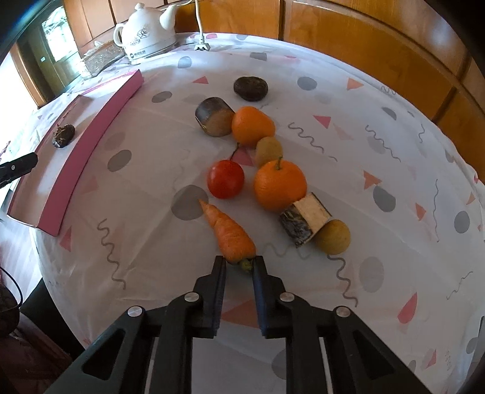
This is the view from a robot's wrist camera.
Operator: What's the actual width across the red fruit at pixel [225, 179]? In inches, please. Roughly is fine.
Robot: 1 in
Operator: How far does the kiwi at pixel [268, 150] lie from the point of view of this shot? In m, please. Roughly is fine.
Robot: 0.14 m
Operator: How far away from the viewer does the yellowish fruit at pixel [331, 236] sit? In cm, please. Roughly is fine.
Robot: 11 cm
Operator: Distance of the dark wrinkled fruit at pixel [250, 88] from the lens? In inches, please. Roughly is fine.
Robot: 8 in
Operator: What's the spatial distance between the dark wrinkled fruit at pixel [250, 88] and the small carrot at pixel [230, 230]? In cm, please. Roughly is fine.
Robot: 18 cm
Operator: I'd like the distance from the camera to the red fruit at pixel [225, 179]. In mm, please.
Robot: 133 mm
